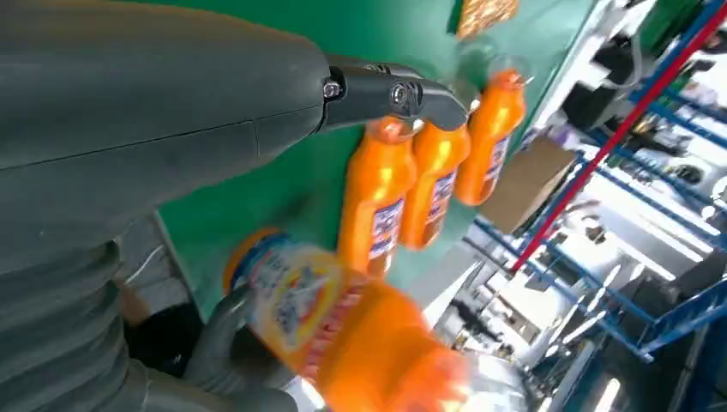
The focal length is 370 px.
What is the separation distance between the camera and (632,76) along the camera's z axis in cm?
73.2

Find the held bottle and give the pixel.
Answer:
(343, 326)
